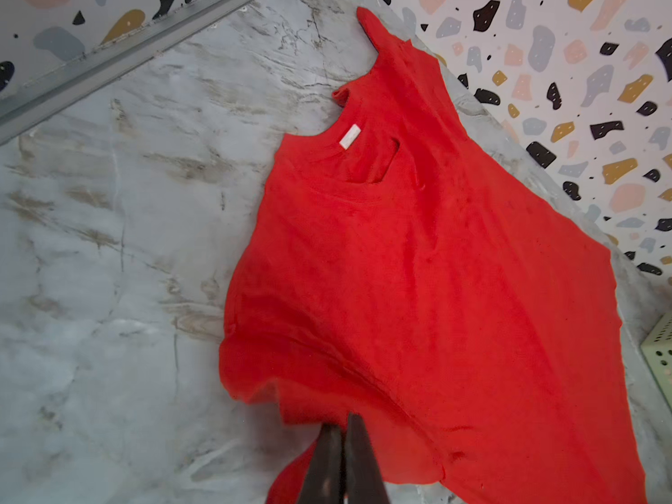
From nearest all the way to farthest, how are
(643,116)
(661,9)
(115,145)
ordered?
1. (115,145)
2. (661,9)
3. (643,116)

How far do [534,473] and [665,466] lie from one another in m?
0.317

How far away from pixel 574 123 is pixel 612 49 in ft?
0.349

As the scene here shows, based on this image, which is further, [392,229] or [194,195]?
[392,229]

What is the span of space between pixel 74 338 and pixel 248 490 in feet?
0.477

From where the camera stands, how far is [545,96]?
50.5cm

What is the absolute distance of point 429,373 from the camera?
290 mm

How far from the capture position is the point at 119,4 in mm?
298

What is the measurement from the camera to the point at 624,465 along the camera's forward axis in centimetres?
38.2

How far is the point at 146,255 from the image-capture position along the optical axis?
8.88 inches

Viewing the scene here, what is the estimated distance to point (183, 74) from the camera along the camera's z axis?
0.941 feet

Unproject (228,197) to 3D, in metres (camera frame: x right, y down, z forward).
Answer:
(-0.092, -0.043, 0.266)

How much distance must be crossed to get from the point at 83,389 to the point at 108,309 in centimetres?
4.6

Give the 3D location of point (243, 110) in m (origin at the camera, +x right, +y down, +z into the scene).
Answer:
(-0.089, -0.127, 0.301)

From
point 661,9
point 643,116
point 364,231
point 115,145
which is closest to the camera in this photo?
point 115,145

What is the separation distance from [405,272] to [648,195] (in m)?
0.554

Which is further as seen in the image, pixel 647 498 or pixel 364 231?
pixel 647 498

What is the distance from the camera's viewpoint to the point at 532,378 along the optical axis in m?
0.354

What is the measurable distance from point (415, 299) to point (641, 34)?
18.92 inches

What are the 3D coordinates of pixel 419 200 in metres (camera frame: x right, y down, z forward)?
(0.101, -0.057, 0.361)

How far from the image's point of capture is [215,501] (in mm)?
196

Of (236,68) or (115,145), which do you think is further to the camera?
(236,68)

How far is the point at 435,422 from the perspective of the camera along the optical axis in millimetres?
278
